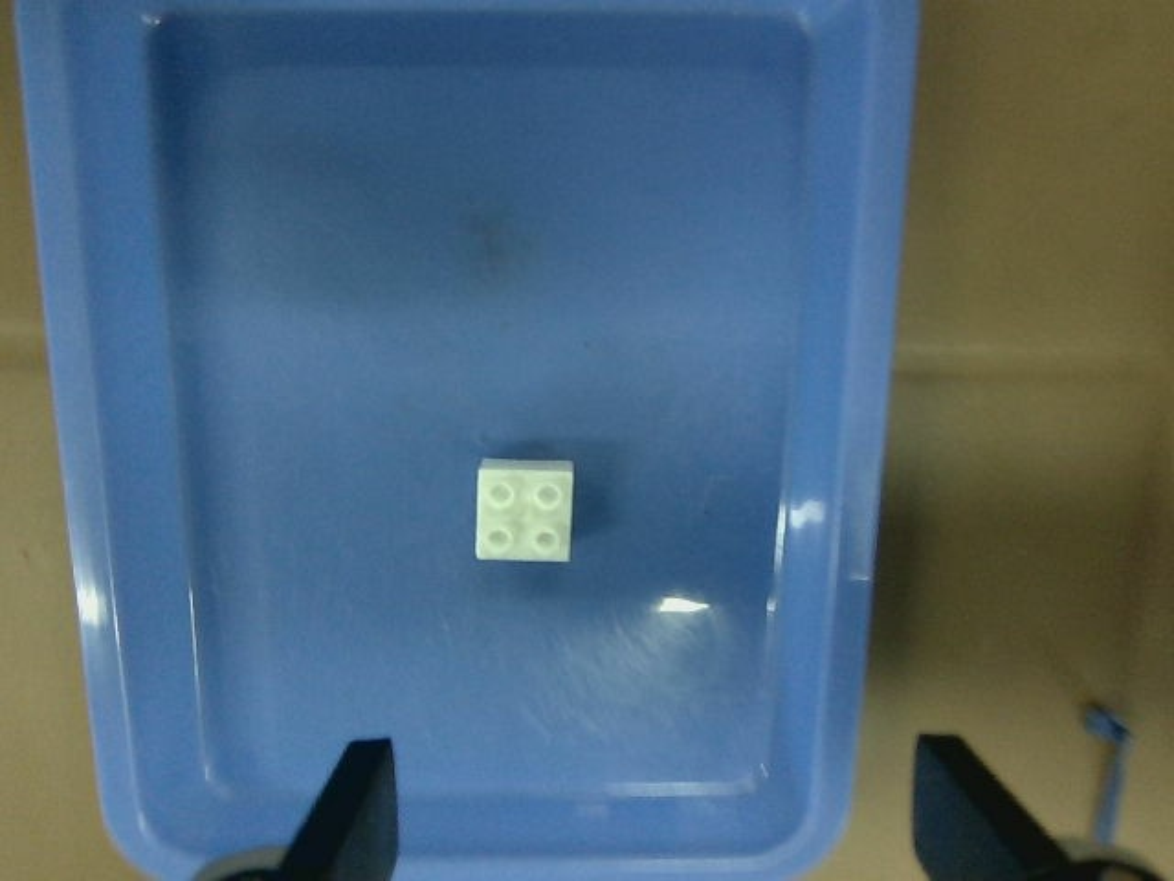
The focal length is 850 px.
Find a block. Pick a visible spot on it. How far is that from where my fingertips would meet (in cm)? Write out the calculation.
Where the fingertips would meet: pixel (657, 748), depth ≈ 16.0 cm
Block: pixel (523, 496), depth ≈ 29.4 cm
Ahead = object depth - fingertip depth = 29.4 - 16.0 = 13.4 cm
Right of the fingertips ≈ -3.7 cm
Down from the fingertips ≈ -3.9 cm
Total distance = sqrt(ahead^2 + right^2 + down^2) = sqrt(13.4^2 + (-3.7)^2 + (-3.9)^2) = 14.4 cm
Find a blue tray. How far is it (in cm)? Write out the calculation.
Location: (369, 246)
Edges: (61, 440), (881, 440)
Size in pixels = 881 - 61 = 820 px
Physical size ≈ 26.1 cm
Depth = focal length * physical size / size in pixels = 850 * 26.1 / 820 = 27.1 cm
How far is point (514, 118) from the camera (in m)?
0.286
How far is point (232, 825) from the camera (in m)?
0.308
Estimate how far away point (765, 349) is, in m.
0.302
